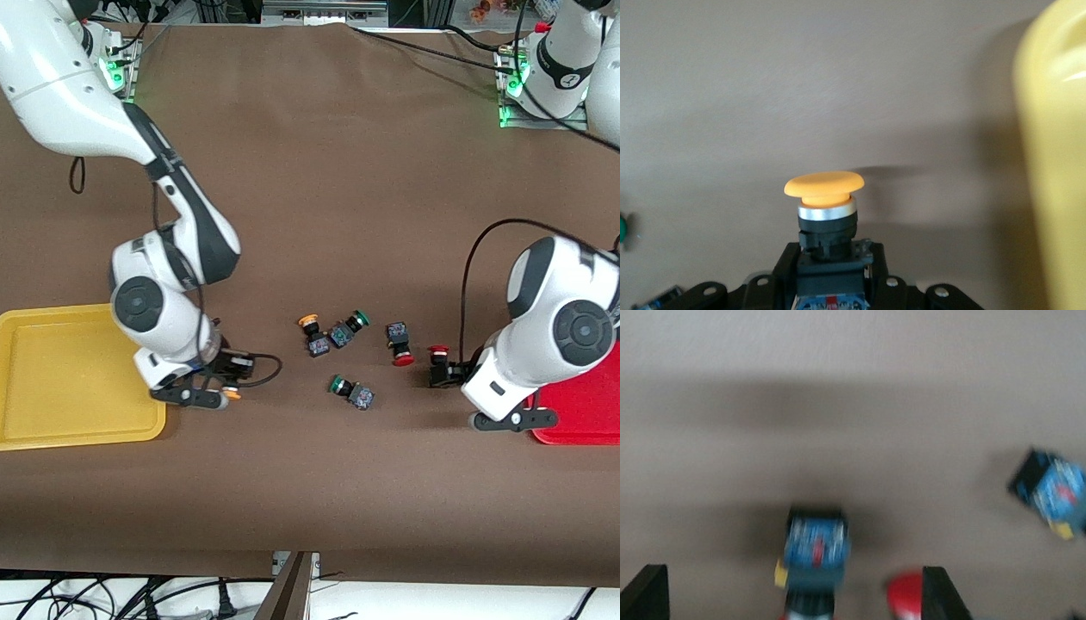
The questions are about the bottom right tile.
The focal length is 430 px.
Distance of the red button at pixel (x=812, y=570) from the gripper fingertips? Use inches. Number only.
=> 3.1
